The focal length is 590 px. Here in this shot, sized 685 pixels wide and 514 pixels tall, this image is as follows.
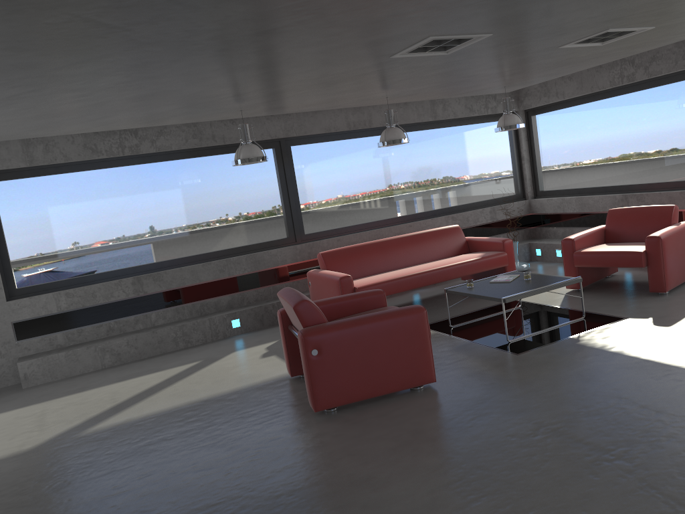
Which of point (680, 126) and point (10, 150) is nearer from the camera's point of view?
point (10, 150)

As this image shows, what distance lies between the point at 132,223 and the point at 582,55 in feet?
18.3

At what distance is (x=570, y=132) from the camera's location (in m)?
9.25

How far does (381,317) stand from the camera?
15.1 ft

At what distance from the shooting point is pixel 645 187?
8209 mm

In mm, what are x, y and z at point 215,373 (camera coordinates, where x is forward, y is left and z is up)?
(6088, 1301, -1198)

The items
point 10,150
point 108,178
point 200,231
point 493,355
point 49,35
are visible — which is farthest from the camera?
point 200,231

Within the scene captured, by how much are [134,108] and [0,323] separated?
335cm

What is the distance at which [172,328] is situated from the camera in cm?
733

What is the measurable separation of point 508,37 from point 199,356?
470 cm

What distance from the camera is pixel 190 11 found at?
2.85 m

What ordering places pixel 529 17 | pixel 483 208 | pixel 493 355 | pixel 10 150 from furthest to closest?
pixel 483 208 → pixel 10 150 → pixel 493 355 → pixel 529 17

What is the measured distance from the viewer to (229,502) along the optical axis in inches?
136

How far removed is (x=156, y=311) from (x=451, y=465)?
508 centimetres

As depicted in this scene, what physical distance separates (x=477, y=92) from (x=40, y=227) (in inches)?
229

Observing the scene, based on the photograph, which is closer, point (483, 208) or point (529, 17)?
point (529, 17)

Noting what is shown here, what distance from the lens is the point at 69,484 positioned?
401cm

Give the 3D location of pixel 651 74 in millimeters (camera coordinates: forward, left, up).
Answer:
(7669, -3991, 2357)

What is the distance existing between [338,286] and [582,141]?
15.8 ft

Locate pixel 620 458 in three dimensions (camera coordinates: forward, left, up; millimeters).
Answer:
(3274, -1534, -1113)

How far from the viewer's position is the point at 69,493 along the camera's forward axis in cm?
388

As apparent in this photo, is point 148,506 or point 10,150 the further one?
point 10,150

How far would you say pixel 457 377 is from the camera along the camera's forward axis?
4923mm
